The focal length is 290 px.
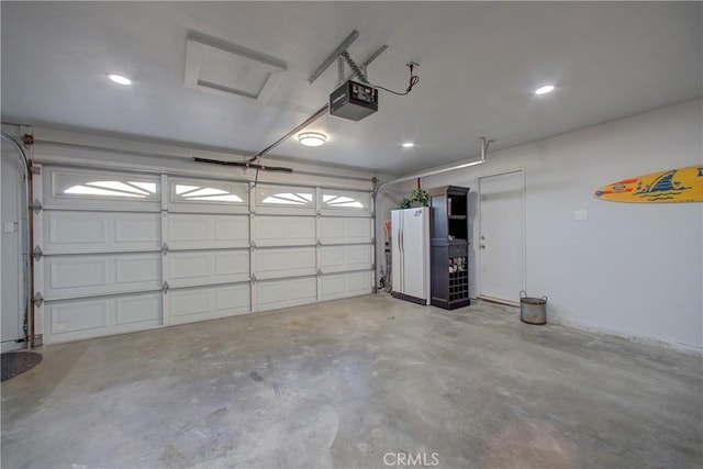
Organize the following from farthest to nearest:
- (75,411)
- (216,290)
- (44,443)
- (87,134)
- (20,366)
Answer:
(216,290)
(87,134)
(20,366)
(75,411)
(44,443)

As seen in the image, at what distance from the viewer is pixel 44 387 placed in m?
2.54

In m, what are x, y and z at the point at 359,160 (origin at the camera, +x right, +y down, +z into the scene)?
(0.15, -1.37, 5.42)

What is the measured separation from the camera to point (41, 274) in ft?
11.5

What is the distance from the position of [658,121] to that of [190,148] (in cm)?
595

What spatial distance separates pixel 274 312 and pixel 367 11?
4.39 m

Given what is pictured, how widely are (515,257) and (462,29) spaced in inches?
148

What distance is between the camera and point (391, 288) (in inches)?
243

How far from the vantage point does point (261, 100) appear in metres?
2.85

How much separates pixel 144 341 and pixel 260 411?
244 centimetres

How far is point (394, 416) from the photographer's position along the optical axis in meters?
2.06

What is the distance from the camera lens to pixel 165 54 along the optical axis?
2143mm

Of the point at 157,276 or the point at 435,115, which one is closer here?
the point at 435,115

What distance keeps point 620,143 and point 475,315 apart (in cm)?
288

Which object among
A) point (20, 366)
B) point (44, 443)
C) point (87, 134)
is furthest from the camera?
point (87, 134)

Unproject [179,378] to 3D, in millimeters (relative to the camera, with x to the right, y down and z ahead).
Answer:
(-1579, 1322, 2672)

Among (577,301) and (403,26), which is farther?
(577,301)

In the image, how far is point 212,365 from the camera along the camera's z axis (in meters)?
2.93

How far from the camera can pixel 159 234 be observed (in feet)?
13.8

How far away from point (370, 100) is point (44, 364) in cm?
414

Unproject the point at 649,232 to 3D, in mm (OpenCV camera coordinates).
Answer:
(3386, -25, 3303)

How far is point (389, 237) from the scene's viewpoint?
651 cm
